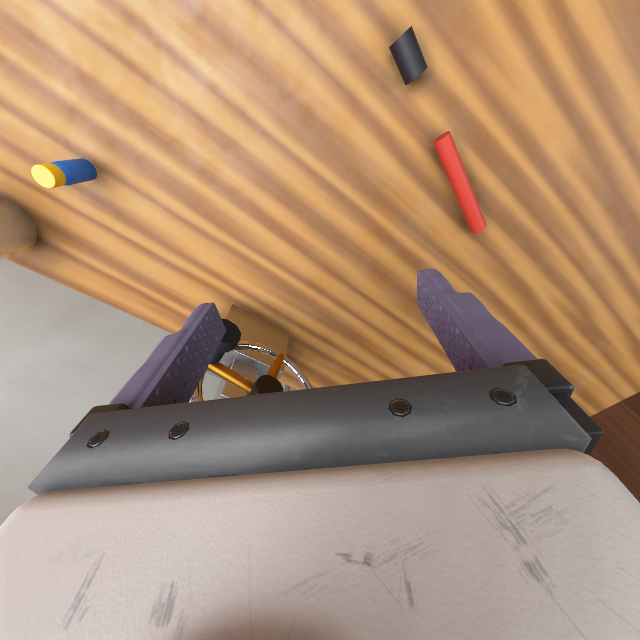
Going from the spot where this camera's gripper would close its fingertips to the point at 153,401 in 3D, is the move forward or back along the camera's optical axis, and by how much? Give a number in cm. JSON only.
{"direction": "back", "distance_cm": 5.5}

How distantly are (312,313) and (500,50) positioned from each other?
0.347 metres

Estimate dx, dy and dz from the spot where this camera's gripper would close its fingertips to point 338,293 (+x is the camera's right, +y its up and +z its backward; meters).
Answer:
(0.030, 0.029, -0.252)

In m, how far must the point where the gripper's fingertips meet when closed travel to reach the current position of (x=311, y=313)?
0.271

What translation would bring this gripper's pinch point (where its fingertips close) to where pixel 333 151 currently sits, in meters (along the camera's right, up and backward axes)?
(0.018, 0.177, -0.149)

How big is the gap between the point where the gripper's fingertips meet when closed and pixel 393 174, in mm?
244

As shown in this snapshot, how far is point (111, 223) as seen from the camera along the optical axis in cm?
34.3

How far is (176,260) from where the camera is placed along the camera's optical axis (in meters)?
0.372

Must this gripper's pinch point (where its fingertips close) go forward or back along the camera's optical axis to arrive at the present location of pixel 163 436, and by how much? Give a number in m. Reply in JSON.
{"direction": "back", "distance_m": 0.090}

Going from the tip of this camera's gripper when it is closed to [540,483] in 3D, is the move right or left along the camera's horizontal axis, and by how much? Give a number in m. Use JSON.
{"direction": "right", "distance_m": 0.036}

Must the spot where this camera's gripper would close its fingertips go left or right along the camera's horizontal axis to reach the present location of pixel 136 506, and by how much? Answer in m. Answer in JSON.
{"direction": "left", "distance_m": 0.030}

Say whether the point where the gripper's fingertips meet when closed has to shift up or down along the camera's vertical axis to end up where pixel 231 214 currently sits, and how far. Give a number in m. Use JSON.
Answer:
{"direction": "up", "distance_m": 0.121}

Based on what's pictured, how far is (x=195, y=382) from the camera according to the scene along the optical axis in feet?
0.407

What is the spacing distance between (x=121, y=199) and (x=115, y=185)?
1.5cm

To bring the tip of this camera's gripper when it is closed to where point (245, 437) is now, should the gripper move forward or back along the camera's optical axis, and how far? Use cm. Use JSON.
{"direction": "back", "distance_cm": 9.4}

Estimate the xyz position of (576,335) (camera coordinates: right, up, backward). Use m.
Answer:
(0.427, -0.026, -0.455)

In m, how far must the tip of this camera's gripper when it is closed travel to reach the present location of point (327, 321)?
0.281

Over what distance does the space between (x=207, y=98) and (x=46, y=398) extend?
3.924 feet

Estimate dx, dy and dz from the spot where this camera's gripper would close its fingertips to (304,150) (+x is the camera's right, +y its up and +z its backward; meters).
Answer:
(-0.014, 0.177, -0.149)

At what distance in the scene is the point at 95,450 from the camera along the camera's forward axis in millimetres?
63
